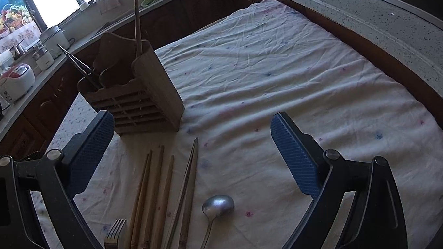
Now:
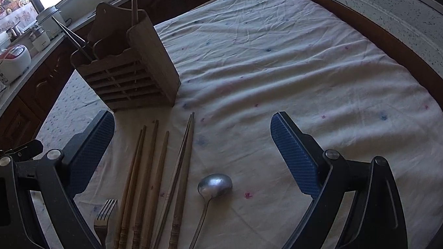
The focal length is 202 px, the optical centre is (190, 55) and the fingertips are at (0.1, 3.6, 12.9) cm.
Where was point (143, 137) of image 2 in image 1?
[149, 161]
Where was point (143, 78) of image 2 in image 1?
[148, 106]
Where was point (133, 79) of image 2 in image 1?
[138, 107]
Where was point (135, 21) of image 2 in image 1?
[140, 51]
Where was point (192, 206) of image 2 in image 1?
[197, 225]
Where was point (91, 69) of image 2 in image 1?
[97, 97]
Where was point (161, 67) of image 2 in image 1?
[165, 94]
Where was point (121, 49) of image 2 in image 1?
[127, 79]
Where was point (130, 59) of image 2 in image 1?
[135, 88]
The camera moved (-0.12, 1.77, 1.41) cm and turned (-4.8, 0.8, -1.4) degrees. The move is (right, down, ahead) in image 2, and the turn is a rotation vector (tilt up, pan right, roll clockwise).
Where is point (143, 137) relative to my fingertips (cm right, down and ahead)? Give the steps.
In image 1: (149, 161)
Lens distortion: too large to triangulate
Depth: about 27.9 cm
Right of the camera: about -7.2 cm
Down from the camera: about 12.3 cm
Offset = (right, down, depth) - fingertips = (-7.2, 12.3, 27.9) - (0.1, 3.6, 12.9) = (-7.3, 8.7, 15.0) cm
Between the fingers? no
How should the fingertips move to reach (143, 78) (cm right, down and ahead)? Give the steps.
In image 1: (148, 106)
Lens distortion: small
Corrected for the turn = (148, 106) rotated by (4.8, -0.8, 1.4) degrees = (145, 87)
Shift in y = 87 - 78 = 9 px, too small to triangulate
Depth: about 29.6 cm
Right of the camera: about -7.2 cm
Down from the camera: about 3.4 cm
Offset = (right, down, depth) - fingertips = (-7.2, 3.4, 29.6) - (0.1, 3.6, 12.9) = (-7.3, -0.2, 16.7) cm
Between the fingers? no
